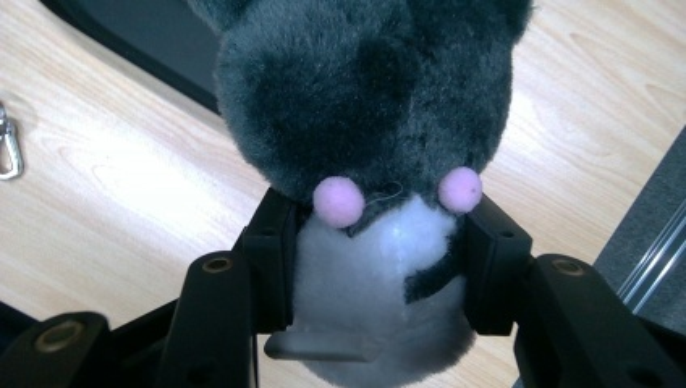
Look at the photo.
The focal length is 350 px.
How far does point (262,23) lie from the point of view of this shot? It's about 7.1 cm away.
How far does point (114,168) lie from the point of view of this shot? It's about 28.3 cm away.
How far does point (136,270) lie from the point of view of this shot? It's about 29.1 cm away.
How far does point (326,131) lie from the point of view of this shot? It's about 7.6 cm away.
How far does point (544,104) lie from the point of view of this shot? It's about 28.2 cm away.
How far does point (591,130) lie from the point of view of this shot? It's about 28.5 cm away.
